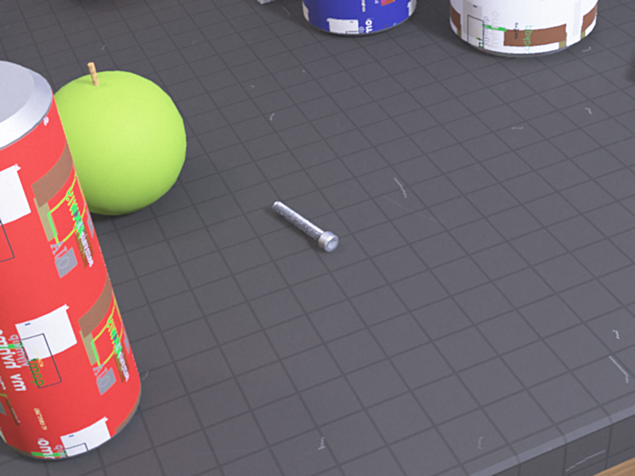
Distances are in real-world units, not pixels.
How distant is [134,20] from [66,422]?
13.33 inches

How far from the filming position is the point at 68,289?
1.013 feet

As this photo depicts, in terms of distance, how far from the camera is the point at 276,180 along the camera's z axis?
46.8cm

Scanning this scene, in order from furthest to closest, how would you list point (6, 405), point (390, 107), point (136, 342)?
1. point (390, 107)
2. point (136, 342)
3. point (6, 405)

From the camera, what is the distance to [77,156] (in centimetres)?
42.0

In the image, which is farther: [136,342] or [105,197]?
[105,197]

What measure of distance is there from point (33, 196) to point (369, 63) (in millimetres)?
293

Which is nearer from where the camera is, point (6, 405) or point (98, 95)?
point (6, 405)

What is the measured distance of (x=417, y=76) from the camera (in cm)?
52.9

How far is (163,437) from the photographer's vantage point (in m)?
0.355

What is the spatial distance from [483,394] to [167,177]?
0.564 ft

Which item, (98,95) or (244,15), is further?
(244,15)

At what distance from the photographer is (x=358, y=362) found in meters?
0.374

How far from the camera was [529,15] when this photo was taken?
51.1 cm

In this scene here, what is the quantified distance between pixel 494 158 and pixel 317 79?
0.119m

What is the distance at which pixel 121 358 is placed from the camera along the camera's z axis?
345 mm

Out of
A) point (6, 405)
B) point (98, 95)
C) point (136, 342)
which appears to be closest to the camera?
point (6, 405)

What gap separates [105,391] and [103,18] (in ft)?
1.115

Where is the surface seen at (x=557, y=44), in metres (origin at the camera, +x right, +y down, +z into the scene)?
(0.126, -0.102, 0.524)

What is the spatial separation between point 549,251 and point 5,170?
22.9 centimetres

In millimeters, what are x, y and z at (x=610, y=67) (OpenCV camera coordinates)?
(152, -89, 518)

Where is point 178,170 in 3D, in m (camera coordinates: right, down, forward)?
(-0.062, -0.030, 0.448)

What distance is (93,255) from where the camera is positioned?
318mm
